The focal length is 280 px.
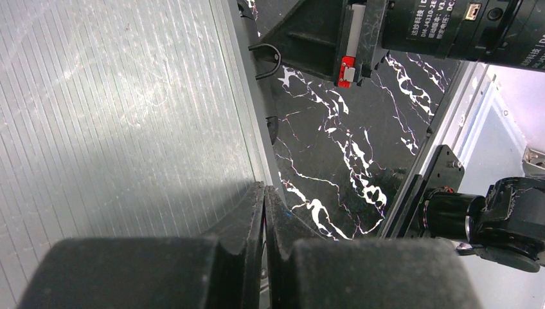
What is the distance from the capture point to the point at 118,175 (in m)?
0.118

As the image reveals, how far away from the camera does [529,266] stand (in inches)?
10.54

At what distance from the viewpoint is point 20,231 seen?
4.02 inches

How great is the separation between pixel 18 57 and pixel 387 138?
352 mm

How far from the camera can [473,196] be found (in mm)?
337

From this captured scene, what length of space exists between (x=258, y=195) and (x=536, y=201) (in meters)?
0.308

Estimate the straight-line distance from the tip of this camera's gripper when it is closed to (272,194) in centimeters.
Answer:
2.5

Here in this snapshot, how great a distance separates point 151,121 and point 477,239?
0.349 m

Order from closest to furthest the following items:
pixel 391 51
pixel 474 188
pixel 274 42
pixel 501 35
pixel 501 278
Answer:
pixel 501 35 → pixel 274 42 → pixel 391 51 → pixel 474 188 → pixel 501 278

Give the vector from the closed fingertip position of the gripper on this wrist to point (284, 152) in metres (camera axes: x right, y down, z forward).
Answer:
(0.019, -0.023, 0.129)

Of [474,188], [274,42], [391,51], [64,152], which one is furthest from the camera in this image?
[474,188]

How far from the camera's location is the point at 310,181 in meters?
0.293

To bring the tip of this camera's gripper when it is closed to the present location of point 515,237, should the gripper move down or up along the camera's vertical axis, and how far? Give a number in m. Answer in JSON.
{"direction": "down", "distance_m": 0.060}

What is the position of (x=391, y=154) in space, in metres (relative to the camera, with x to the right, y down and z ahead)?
(0.159, -0.003, 0.355)

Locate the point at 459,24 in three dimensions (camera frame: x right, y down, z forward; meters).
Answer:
(0.101, -0.070, 0.144)

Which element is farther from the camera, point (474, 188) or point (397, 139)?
point (474, 188)

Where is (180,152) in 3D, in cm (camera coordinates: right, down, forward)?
(-4.1, -0.2, 13.1)

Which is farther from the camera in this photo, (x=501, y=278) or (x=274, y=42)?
(x=501, y=278)

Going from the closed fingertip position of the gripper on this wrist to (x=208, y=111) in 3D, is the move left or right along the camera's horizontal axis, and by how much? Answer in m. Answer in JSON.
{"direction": "left", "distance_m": 0.027}

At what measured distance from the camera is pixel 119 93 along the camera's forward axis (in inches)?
4.67

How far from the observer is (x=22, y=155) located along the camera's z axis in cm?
10.3

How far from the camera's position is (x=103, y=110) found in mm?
116

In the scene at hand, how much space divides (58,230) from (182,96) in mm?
75

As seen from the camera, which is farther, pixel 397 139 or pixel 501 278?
pixel 501 278

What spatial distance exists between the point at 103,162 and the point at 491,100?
0.601 metres

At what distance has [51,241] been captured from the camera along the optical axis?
10.7cm

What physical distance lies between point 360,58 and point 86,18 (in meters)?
0.142
